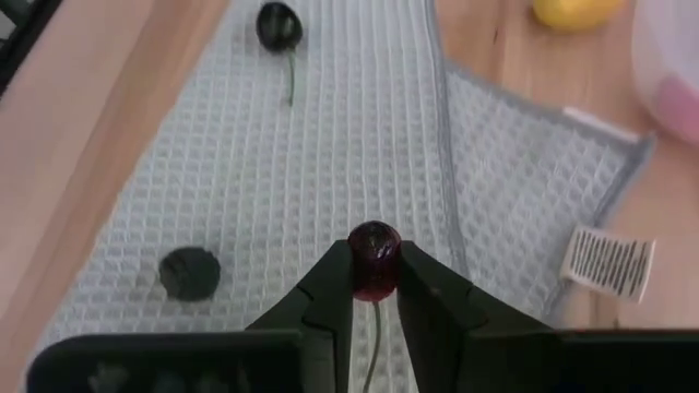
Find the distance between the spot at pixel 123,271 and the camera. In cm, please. 15.1 centimetres
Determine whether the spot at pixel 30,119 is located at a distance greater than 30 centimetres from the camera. No
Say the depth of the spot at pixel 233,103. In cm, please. 18.2 centimetres
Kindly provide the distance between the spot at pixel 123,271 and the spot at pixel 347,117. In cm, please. 12.2 centimetres
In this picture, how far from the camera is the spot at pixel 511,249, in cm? 15.0 centimetres
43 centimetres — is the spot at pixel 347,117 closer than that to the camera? Yes
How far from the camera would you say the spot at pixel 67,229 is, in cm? 17.1 centimetres
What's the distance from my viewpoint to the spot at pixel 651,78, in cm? 16.4 centimetres
